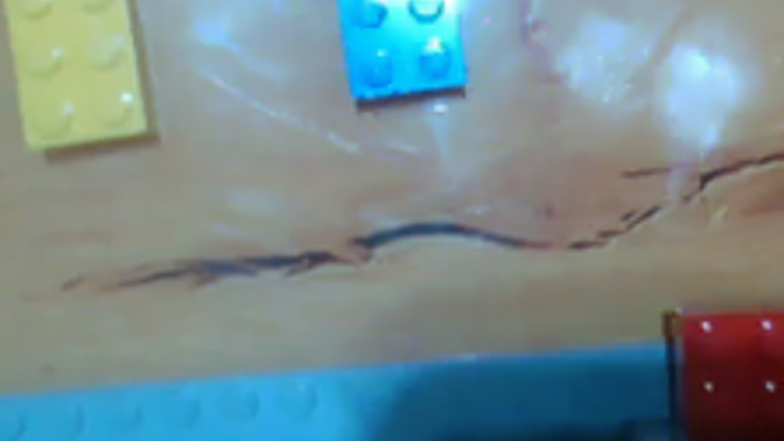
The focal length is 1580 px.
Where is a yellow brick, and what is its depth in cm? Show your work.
Pixel: (68, 5)
Edges: (12, 34), (130, 16)
Size in pixels = sqrt((130 - 12)**2 + (34 - 16)**2) = 119 px
Actual size ~ 1.6 cm
Depth = focal length * actual size / size in pixels = 1580 * 1.6 / 119 = 21.2 cm
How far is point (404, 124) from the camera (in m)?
0.225
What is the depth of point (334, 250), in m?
0.225
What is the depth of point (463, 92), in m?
0.226
